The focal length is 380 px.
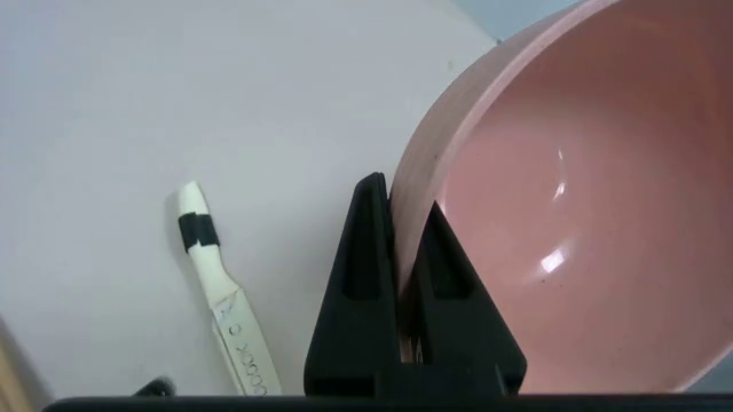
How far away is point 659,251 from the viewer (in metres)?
0.15

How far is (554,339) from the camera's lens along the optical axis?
0.15 metres

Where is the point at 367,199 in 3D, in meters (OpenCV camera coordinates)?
(0.000, -0.002, 0.102)

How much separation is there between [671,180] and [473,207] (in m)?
0.08

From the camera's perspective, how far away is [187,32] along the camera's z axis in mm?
419

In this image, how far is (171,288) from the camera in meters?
0.25

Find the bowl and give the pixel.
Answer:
(574,195)

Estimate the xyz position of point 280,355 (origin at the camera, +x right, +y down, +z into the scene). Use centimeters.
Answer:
(-5.8, 10.0, 25.1)

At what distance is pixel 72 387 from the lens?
0.21 meters

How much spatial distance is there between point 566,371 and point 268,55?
43.3 cm

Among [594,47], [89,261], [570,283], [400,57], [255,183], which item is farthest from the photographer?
[400,57]

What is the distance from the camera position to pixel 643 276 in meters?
0.15

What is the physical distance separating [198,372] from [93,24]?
370 mm

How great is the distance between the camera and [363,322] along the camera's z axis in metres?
0.07

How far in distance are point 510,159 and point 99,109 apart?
34.4 cm

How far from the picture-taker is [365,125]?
423mm

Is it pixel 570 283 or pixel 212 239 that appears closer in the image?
pixel 570 283
